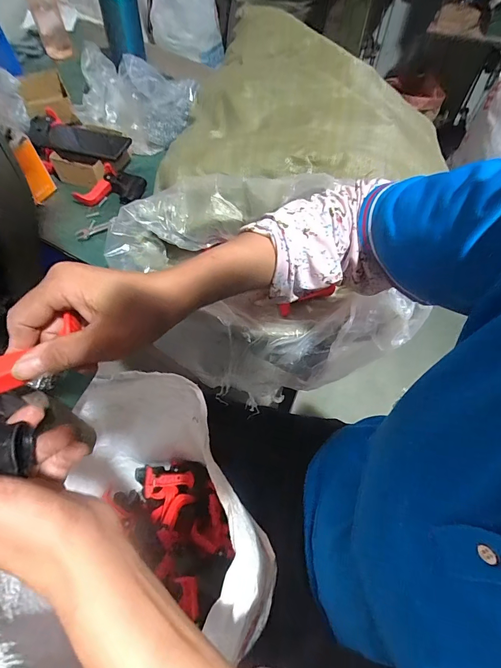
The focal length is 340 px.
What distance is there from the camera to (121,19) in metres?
0.59

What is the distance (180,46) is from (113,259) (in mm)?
988

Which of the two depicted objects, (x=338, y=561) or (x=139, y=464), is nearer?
(x=338, y=561)

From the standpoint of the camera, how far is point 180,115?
0.63 m

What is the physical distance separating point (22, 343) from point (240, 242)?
171mm

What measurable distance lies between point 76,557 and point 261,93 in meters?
0.65

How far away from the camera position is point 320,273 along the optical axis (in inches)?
12.34

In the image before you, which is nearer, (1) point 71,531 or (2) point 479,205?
(1) point 71,531

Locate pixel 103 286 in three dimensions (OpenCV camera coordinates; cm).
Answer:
(-9.4, -3.1, 22.0)

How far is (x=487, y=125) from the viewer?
861 mm

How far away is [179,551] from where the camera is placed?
0.61 metres

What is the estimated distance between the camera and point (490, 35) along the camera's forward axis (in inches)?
36.21

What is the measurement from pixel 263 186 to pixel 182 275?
0.843 ft

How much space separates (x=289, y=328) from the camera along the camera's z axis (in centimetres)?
47.7

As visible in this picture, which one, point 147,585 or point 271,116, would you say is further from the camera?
point 271,116

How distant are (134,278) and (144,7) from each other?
2.138 feet

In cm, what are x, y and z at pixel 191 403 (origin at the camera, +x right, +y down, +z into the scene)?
(-7.6, 9.1, 44.7)

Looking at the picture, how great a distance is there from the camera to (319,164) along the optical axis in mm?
493

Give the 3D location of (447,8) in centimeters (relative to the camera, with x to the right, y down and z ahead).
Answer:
(47.2, -78.0, 82.7)

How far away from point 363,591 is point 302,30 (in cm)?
72.3

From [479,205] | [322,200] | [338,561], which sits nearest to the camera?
[479,205]

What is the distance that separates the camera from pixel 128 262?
0.49 m

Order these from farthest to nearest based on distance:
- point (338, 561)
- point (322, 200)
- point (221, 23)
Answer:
point (221, 23)
point (338, 561)
point (322, 200)
